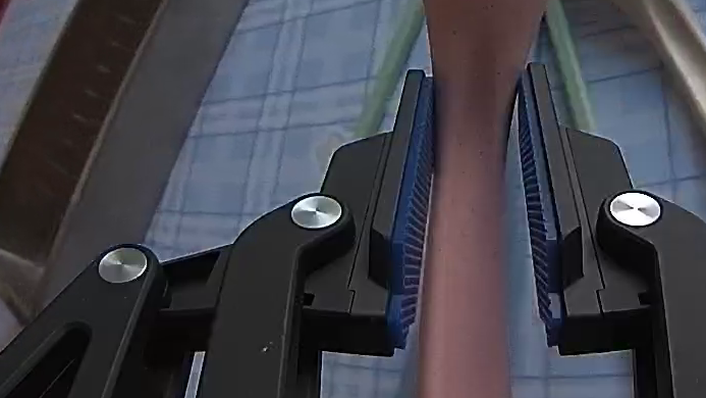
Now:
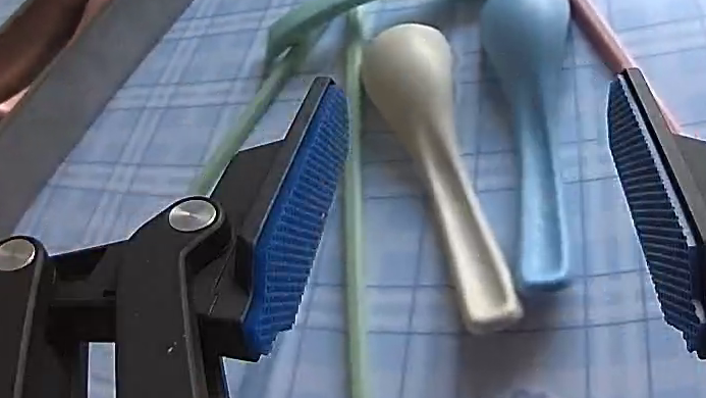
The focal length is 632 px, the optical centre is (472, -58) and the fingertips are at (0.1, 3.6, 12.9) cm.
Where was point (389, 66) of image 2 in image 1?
out of view
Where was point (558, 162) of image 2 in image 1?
out of view
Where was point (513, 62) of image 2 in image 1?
out of view
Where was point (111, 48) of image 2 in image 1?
out of view
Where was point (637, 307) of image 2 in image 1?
out of view
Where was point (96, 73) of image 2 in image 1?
out of view
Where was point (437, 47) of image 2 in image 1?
out of view
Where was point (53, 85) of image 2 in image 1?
[173, 17]
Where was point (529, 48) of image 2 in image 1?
out of view
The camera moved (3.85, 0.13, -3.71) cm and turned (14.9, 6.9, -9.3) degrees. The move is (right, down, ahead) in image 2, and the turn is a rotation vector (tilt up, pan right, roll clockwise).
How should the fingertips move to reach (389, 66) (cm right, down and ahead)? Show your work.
Match in image 1: out of view, so can't triangulate
Depth ~ 22.9 cm
Right of the camera = (x - centre x) * depth / focal length = (389 - 472) * 22.9 / 632 = -3.0 cm
Down from the camera = (y - centre y) * depth / focal length = (66 - (-58)) * 22.9 / 632 = 4.5 cm
From the fingertips = (right, down, depth) - fingertips = (-3.0, 4.5, 22.9) - (0.1, 3.6, 12.9) = (-3.1, 0.9, 10.0) cm
Between the fingers? no
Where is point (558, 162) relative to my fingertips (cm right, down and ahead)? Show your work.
Match in image 1: out of view, so can't triangulate
Depth ~ 19.2 cm
Right of the camera ~ 2.8 cm
Down from the camera ~ 7.0 cm
From the fingertips = (right, down, depth) - fingertips = (2.8, 7.0, 19.2) - (0.1, 3.6, 12.9) = (2.7, 3.4, 6.3) cm
Between the fingers? no
